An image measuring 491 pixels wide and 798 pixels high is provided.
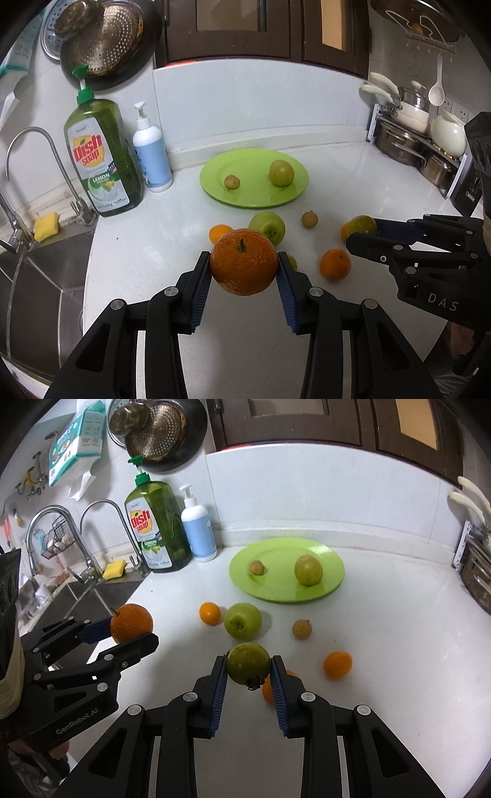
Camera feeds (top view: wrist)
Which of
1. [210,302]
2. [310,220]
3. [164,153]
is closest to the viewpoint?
[210,302]

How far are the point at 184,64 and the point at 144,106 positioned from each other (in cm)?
12.5

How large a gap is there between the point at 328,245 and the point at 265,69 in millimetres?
411

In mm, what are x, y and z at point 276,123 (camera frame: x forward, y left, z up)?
(470, -89, 231)

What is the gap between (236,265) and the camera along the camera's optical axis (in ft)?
0.305

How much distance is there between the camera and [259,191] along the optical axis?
0.355m

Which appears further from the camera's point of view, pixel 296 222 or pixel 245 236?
pixel 296 222

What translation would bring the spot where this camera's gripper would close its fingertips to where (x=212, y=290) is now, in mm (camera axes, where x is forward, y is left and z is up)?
(85, 38, -65)

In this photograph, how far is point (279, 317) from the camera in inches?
7.37

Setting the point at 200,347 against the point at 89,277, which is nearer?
the point at 200,347

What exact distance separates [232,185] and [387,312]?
333 millimetres

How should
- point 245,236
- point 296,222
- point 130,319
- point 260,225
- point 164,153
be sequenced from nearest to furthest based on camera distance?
point 130,319 < point 245,236 < point 260,225 < point 296,222 < point 164,153

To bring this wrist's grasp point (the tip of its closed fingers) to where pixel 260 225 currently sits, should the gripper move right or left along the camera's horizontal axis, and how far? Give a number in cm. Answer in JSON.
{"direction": "right", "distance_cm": 2.2}

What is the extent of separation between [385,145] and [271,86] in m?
0.469

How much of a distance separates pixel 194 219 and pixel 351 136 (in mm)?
619

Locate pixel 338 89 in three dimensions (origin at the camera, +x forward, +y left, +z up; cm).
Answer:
(45.1, -30.2, 37.7)

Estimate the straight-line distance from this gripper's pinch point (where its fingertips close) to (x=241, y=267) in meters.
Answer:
0.038

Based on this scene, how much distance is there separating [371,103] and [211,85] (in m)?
0.609

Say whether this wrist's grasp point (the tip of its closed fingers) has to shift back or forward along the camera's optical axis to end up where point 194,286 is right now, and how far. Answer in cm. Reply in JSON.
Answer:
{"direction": "back", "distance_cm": 4.8}

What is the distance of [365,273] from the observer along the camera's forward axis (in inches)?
8.54

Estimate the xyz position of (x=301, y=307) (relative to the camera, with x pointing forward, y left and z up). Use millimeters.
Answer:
(71, -25, -43)

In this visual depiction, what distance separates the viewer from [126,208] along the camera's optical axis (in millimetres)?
323

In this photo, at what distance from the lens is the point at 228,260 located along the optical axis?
95 mm

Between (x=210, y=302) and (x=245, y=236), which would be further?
(x=210, y=302)

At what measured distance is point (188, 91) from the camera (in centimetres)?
34.1

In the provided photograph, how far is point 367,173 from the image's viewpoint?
1.383ft

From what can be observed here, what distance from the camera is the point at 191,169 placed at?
1.438 ft
